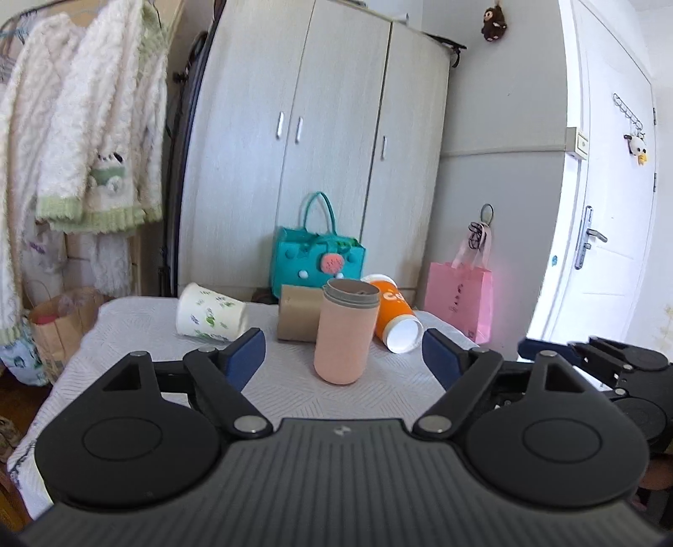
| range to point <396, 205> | 129 cm. |
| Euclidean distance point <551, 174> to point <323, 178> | 80 cm. |
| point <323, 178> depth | 113 cm. |
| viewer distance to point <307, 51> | 97 cm. |
